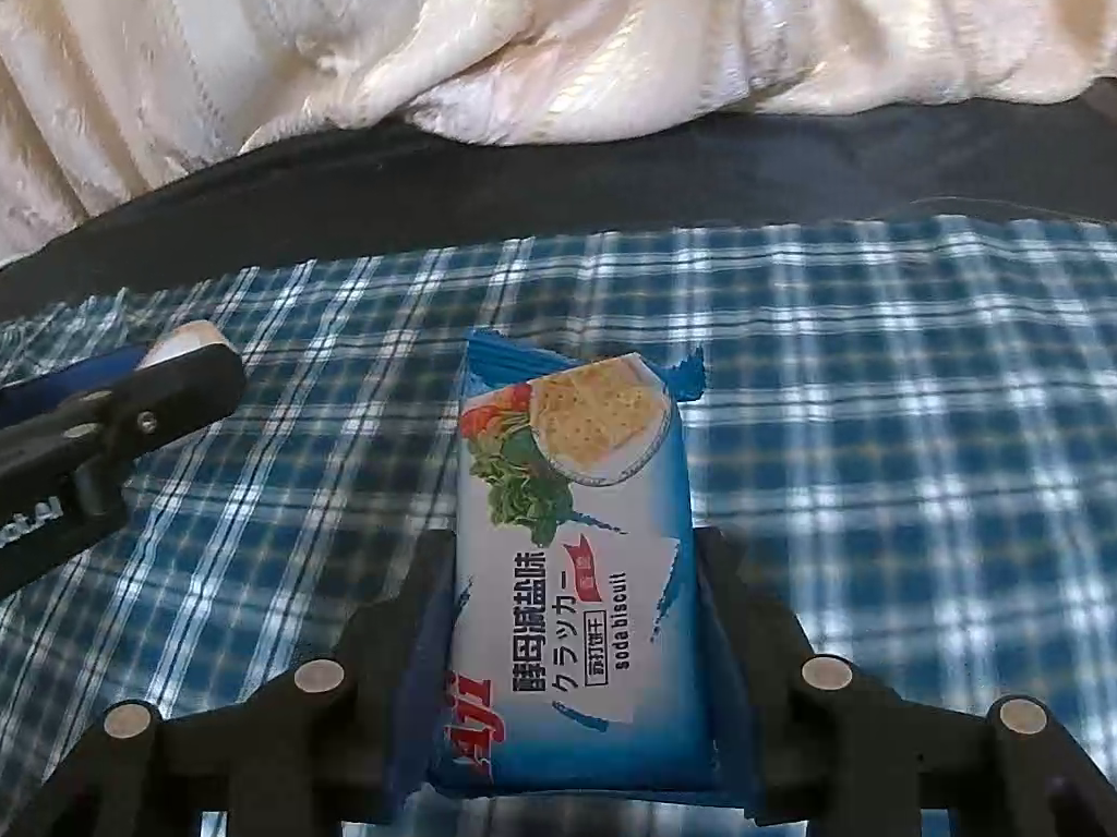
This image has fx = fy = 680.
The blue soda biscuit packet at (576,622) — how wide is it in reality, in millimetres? Approximately 39 millimetres.
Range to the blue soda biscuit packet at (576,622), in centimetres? Approximately 10.0 centimetres.
